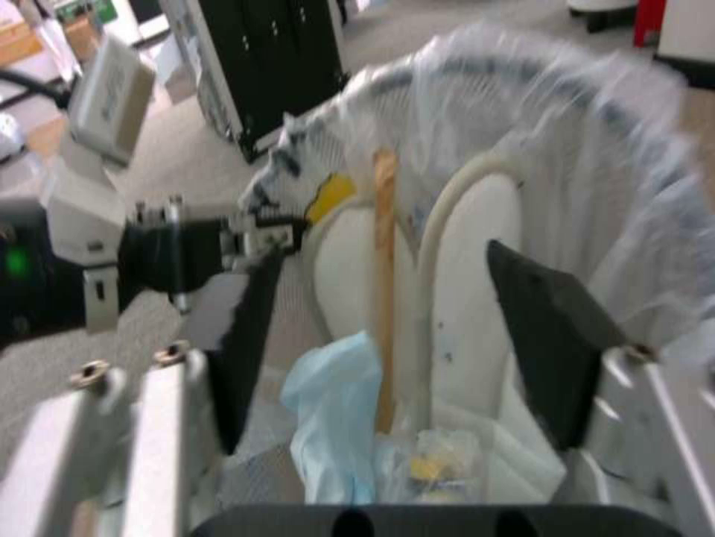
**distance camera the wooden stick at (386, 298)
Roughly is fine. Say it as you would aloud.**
twenty-six centimetres

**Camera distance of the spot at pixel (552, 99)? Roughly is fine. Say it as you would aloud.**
nineteen centimetres

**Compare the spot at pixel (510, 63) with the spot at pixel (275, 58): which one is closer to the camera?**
the spot at pixel (510, 63)

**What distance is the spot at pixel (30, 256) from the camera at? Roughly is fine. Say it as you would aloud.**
fifteen centimetres

